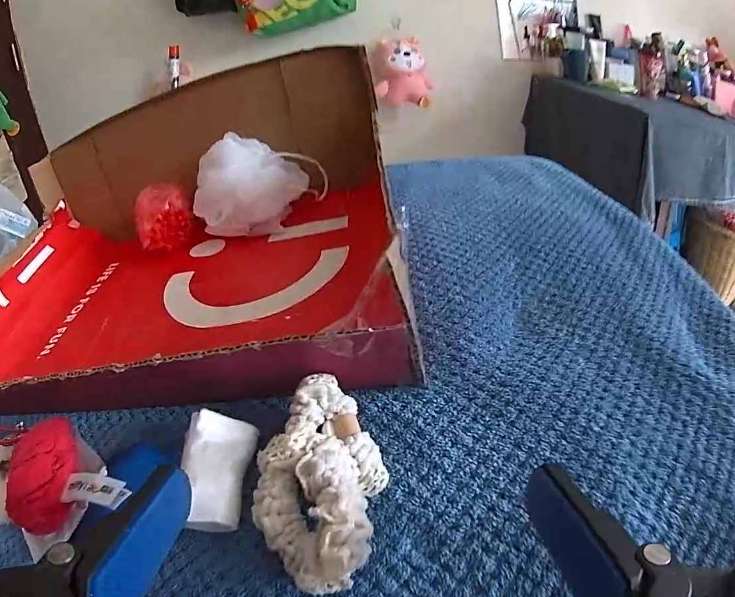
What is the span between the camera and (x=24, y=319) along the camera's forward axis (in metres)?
0.269

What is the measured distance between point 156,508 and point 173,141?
36.3cm

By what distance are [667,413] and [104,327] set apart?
341 millimetres

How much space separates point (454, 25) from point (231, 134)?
1.135m

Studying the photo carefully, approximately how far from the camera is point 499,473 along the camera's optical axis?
13.2 cm

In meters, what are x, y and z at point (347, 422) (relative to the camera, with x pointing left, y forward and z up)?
(0.007, 0.145, -0.045)

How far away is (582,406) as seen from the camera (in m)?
0.147

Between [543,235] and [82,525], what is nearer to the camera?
[82,525]

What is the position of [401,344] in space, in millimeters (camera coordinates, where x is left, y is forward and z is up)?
(-13, 151, -17)

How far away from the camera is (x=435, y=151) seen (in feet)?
4.407

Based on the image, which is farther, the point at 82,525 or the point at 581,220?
the point at 581,220

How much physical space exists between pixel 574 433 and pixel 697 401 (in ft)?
0.222

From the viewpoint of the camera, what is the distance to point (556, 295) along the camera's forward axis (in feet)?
0.706

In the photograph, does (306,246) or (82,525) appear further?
(306,246)

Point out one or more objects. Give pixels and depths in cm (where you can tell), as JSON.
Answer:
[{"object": "folded white cloth", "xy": [219, 471], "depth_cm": 13.5}, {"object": "red mesh puff", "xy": [165, 217]}]

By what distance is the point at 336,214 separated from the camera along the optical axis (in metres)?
0.340

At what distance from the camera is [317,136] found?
352 millimetres

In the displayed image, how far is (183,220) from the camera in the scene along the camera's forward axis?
32.5 cm
